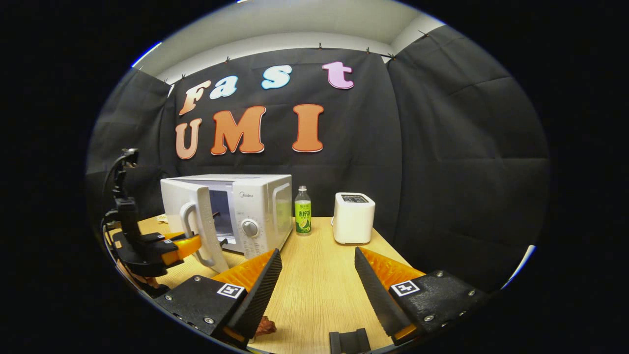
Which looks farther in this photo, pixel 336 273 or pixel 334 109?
pixel 334 109

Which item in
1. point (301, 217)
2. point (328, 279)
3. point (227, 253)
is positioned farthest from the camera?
point (301, 217)

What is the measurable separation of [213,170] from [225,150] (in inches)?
6.11

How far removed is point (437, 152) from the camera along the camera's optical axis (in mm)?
558

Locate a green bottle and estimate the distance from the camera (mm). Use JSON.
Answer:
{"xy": [302, 210], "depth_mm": 557}

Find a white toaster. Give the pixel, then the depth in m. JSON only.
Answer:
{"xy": [354, 217], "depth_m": 0.455}

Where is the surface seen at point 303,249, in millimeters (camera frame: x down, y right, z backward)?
(253, -38, -459)

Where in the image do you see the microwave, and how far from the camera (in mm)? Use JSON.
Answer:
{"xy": [245, 211], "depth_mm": 326}

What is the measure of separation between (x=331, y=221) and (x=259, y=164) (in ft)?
1.620

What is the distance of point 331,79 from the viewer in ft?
2.383

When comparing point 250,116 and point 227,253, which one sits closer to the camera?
point 227,253

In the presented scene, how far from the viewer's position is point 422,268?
54.9cm

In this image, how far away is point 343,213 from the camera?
464mm

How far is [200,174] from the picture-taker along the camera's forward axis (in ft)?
2.528

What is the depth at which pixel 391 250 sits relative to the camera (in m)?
0.413

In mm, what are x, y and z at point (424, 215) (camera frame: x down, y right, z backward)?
(192, 542, -614)

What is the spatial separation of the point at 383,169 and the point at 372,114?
34.9 centimetres

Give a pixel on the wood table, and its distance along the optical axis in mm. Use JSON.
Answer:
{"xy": [320, 275], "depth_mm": 323}

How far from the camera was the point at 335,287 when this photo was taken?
10.55 inches

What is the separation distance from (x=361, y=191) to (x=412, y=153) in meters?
0.370

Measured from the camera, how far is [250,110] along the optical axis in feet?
2.431
